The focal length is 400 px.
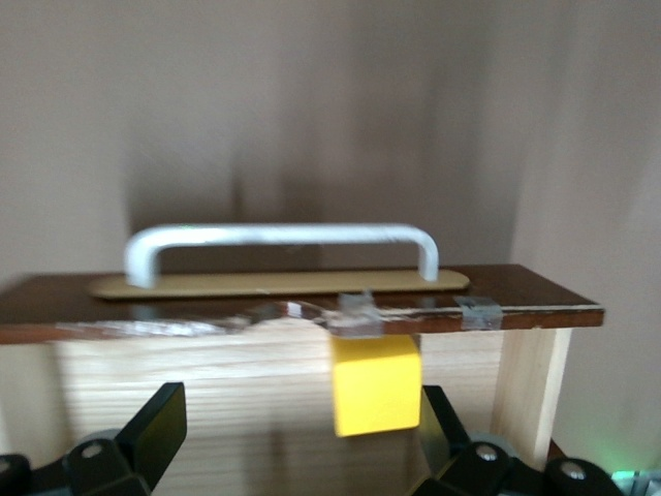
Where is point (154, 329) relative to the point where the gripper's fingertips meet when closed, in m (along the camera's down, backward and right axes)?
(-0.023, -0.018, -0.071)

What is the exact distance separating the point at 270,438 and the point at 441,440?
20.2cm

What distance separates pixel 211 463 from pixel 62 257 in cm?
22.7

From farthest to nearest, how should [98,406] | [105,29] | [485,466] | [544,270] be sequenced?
[544,270]
[105,29]
[98,406]
[485,466]

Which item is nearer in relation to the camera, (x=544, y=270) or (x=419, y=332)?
(x=419, y=332)

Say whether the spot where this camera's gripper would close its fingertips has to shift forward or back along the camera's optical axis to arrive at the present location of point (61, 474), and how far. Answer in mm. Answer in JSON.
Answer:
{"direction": "back", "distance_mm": 65}

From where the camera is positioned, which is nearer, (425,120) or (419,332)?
(419,332)

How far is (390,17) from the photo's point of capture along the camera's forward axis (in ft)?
1.063

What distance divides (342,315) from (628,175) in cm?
36.1

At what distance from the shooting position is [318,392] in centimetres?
27.9

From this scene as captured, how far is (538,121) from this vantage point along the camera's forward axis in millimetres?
362

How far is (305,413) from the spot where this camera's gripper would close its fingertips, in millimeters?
133

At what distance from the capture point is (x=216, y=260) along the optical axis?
374 mm

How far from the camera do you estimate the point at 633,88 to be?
36.2 centimetres

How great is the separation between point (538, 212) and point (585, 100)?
0.107 metres

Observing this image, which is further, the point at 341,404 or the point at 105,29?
the point at 105,29

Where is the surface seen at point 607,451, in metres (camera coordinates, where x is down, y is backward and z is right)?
(0.253, -0.497, 0.345)

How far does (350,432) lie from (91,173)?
0.297 metres

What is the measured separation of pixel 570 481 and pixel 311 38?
1.087 feet

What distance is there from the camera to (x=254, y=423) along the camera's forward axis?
0.282 m

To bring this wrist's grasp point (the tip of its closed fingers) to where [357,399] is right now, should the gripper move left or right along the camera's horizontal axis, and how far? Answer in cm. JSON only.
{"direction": "right", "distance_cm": 2.6}

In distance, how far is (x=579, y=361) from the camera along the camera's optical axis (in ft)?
1.476

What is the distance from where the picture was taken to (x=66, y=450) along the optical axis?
0.878 feet

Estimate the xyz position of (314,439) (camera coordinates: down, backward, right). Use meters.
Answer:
(0.139, -0.292, -0.014)

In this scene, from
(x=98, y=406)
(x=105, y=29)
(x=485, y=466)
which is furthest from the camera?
(x=105, y=29)

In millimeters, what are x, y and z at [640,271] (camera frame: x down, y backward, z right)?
(23, -422, 329)

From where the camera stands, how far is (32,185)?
338 millimetres
